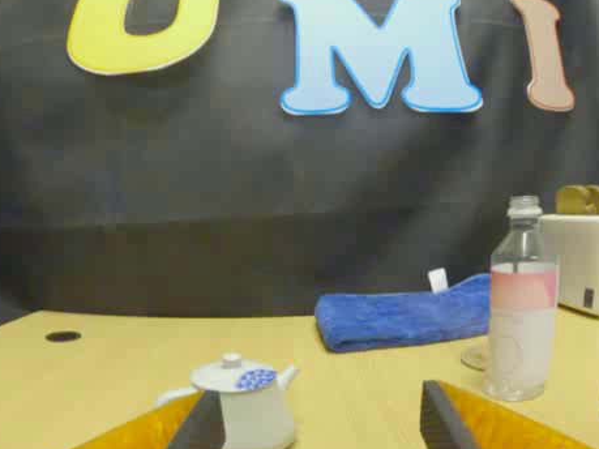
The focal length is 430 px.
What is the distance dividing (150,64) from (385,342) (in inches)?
26.09

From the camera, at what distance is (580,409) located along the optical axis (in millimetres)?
279

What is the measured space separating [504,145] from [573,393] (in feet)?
1.78

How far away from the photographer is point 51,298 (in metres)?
0.69

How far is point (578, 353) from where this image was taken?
40.4 cm

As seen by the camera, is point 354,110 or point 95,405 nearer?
point 95,405

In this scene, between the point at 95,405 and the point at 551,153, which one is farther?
the point at 551,153

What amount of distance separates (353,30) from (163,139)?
414 mm

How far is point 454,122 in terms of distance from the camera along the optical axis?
0.70 meters

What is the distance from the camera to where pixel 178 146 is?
0.69m

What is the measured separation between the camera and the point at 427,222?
2.310 feet

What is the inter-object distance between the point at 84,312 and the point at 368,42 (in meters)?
0.78

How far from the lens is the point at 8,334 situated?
570 millimetres

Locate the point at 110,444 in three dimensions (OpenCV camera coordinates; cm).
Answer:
(-5.4, 7.0, 9.3)

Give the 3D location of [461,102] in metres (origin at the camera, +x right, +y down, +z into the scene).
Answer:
(0.297, -0.255, 0.697)

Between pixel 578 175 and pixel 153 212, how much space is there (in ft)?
2.71

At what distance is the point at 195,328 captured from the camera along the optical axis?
650mm

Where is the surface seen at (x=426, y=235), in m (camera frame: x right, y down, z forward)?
(0.221, 0.023, 0.705)

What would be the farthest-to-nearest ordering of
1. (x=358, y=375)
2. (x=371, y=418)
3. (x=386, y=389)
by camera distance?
1. (x=358, y=375)
2. (x=386, y=389)
3. (x=371, y=418)

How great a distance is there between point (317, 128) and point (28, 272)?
0.63m

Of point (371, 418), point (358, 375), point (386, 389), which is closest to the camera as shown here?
point (371, 418)

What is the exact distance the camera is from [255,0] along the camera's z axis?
27.31 inches

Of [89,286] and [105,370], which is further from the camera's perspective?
[89,286]
